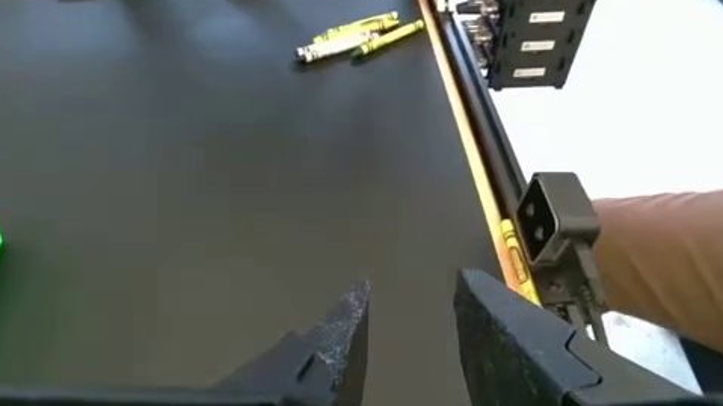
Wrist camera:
The camera sees the spot at pixel 88,121 at a depth of 41.0 cm.
From the viewpoint of this photo, the spot at pixel 136,14 is 52.3 cm away.
From the spot at pixel 18,326 to the spot at pixel 88,121 it is 19.1 cm.
The estimated depth of the spot at pixel 76,47 from the camera is 48.2 cm.
In this image, the depth of the spot at pixel 453,156 is roughly 38.3 cm.
